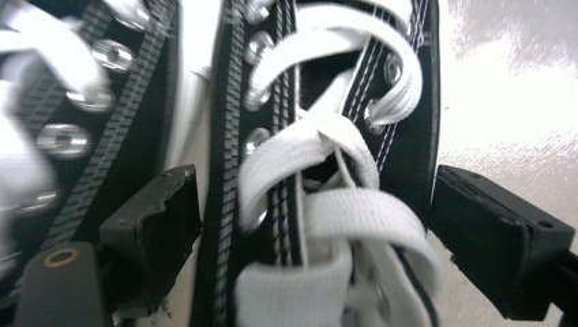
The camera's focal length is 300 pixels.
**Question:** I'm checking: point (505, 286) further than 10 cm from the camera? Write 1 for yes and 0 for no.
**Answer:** 0

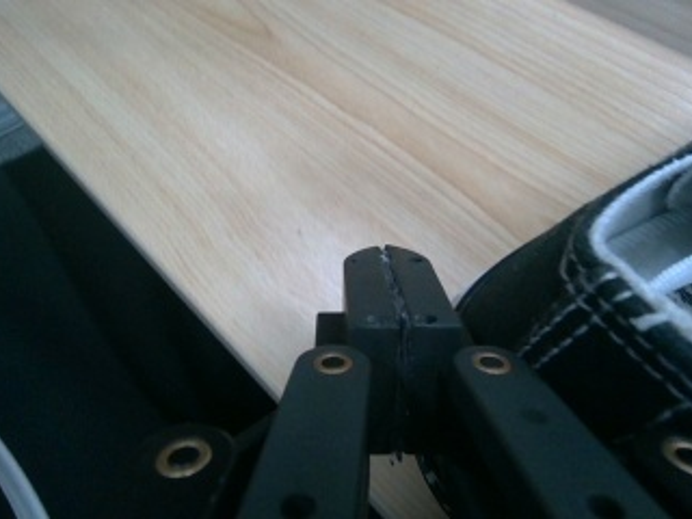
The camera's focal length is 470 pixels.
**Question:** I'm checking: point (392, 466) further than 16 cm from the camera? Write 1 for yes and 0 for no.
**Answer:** 0

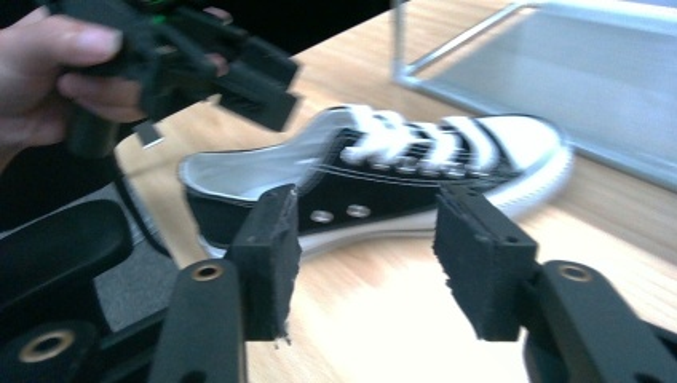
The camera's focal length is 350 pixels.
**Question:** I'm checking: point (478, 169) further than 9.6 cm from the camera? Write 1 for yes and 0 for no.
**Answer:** 1

